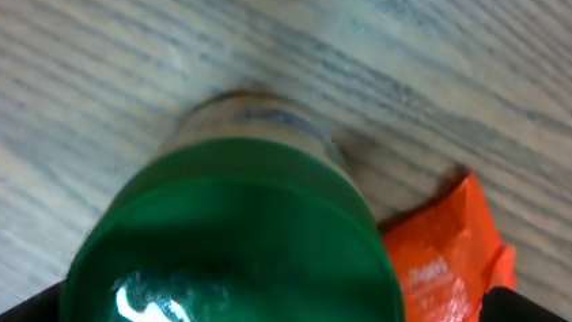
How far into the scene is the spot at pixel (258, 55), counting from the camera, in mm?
150
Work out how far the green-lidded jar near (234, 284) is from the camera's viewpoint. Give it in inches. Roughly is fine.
3
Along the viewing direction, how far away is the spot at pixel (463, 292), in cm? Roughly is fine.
14
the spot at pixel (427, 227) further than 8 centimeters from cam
Yep
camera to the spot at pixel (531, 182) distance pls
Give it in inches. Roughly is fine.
7
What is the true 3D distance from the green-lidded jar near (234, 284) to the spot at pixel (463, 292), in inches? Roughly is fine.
4
